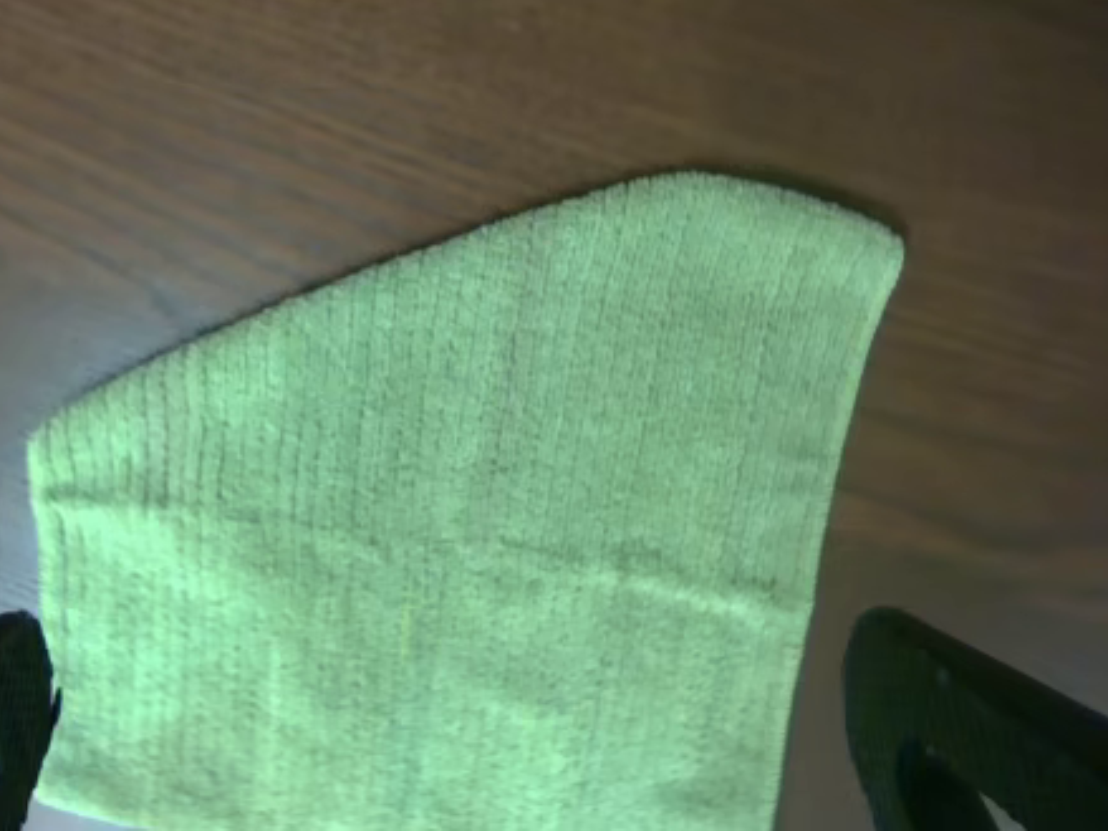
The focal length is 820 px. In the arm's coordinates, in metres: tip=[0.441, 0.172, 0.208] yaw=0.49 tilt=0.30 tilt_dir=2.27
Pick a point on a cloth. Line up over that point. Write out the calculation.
Cloth: at (432, 516)
Going straight down, the gripper lands at: (473, 387)
Offset right in the image: about -0.015 m
Offset up in the image: about -0.052 m
Image right, in the arm's axes = (cos(yaw), sin(yaw)) = (cos(0.49), sin(0.49)) = (0.882, 0.471)
Image up, in the arm's axes = (-sin(yaw), cos(yaw)) = (-0.471, 0.882)
Move = offset right * image right + offset up * image up = -0.015 * (0.882, 0.471) + (-0.052) * (-0.471, 0.882) = (0.011, -0.053) m
New position = tip + move = (0.441, 0.172) + (0.011, -0.053) = (0.452, 0.119) m
Length of the move = sqrt(0.011^2 + (-0.053)^2) = 0.054 m
Already lined up (within 0.02 m)? 0.054 >= 0.02, so no
